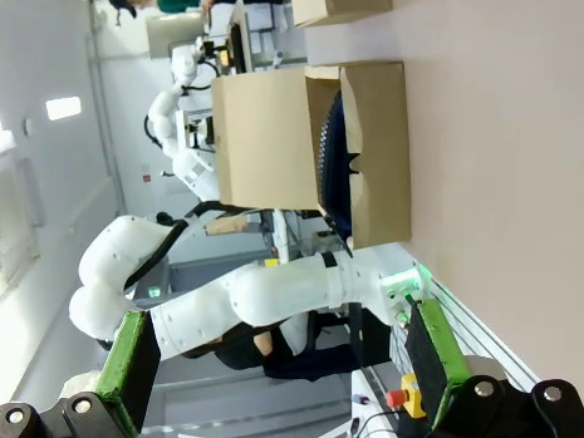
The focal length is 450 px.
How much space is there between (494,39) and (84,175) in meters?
4.673

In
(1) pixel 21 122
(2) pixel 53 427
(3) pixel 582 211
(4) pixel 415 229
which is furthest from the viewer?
(1) pixel 21 122

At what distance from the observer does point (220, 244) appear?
486.6cm

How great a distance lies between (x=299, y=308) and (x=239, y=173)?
0.289 meters

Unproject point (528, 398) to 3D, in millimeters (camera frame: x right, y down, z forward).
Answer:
(59, 44, 97)

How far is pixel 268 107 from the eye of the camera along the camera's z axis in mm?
798

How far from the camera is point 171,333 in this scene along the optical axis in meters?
0.846

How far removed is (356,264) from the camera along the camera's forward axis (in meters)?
0.920

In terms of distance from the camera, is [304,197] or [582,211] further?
[304,197]

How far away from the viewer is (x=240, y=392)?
4146 millimetres

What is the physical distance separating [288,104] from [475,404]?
0.716 m

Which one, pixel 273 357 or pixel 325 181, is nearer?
pixel 325 181

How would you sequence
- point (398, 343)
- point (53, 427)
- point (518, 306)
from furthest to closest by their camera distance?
point (398, 343), point (518, 306), point (53, 427)

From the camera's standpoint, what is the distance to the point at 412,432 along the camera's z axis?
91.6 cm

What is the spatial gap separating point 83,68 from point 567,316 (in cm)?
542.8

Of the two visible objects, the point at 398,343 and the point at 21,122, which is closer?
the point at 398,343

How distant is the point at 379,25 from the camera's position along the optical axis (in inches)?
22.80

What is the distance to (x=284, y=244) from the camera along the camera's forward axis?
8.583 feet

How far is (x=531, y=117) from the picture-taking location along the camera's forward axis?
0.325 metres

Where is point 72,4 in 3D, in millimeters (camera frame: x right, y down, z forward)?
(-2451, -2429, 4340)

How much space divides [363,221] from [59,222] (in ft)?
11.867

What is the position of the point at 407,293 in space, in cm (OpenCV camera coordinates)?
(23.7, 15.2, 90.8)

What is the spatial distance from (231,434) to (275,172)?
3.644m
